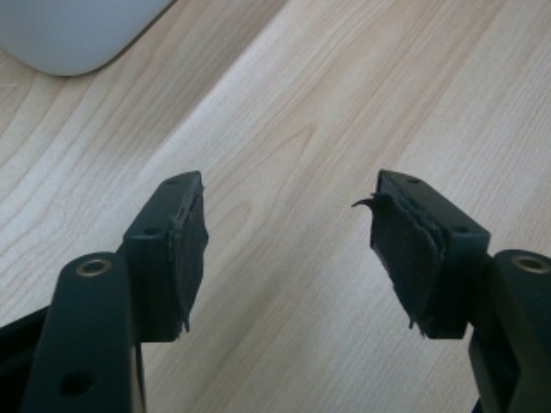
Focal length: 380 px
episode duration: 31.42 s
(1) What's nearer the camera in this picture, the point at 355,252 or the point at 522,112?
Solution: the point at 355,252
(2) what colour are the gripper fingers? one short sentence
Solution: The gripper fingers are black.
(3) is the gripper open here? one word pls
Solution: Yes
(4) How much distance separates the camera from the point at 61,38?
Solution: roughly 14.7 cm
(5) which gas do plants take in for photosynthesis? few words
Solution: Carbon dioxide
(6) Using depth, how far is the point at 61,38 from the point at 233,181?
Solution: roughly 9.1 cm
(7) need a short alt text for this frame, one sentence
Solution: An open two-finger gripper with frayed pads hovers over a wood-grain surface.
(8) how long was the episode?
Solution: 31.42 s
